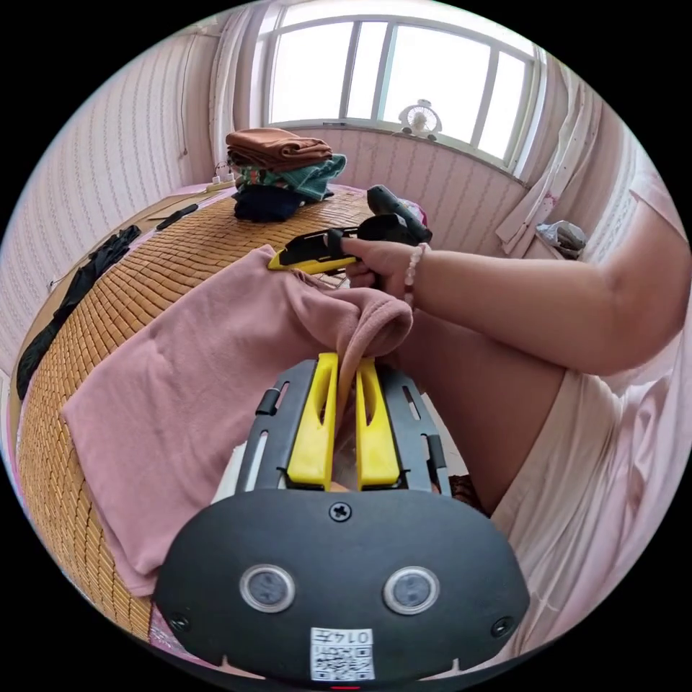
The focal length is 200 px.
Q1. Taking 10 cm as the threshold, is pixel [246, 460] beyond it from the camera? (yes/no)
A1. no

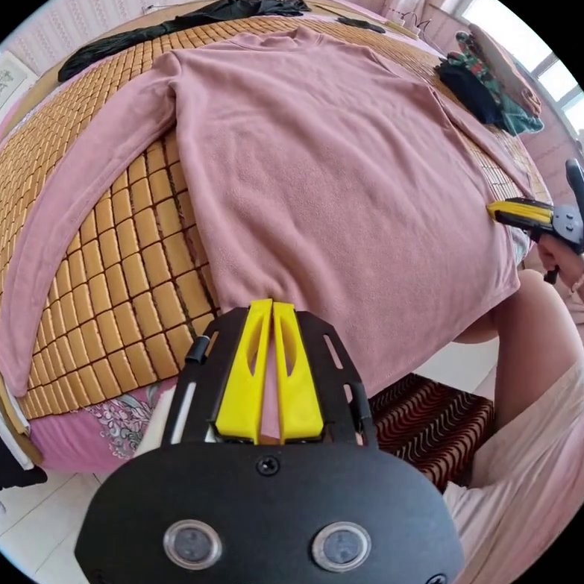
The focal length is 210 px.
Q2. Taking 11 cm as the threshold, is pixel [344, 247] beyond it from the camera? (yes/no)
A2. yes

